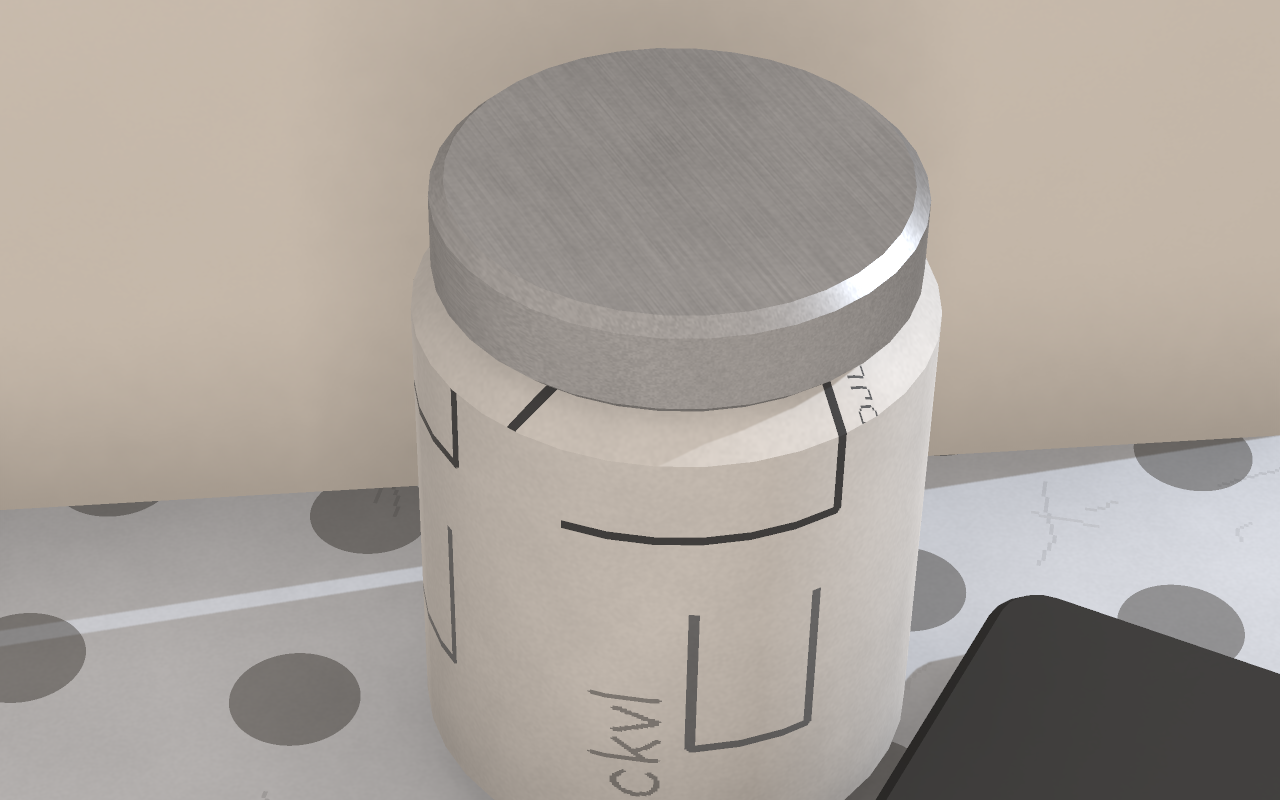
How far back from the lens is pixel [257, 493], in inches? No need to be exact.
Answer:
18
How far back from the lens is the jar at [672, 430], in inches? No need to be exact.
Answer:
14
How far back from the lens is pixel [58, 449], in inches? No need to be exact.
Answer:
18
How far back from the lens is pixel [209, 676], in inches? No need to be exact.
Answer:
17
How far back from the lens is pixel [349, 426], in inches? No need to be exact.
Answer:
18
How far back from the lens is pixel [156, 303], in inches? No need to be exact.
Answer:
17
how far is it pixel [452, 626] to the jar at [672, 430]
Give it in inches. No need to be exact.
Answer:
2
